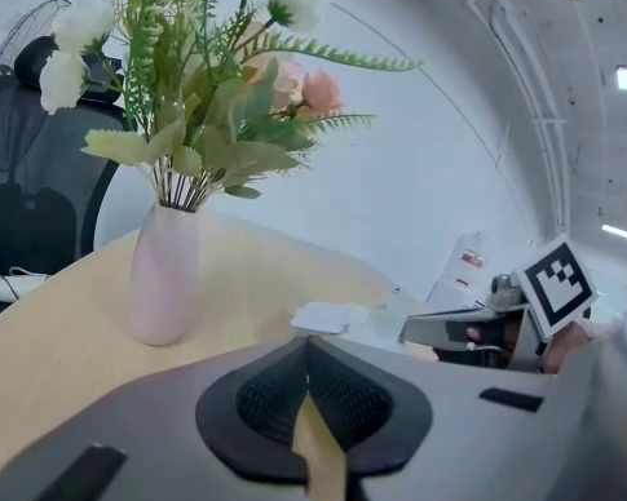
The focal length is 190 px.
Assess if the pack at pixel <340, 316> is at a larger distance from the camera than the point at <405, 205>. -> nope
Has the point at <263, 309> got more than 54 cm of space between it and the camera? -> nope
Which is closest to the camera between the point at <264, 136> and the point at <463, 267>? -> the point at <264, 136>
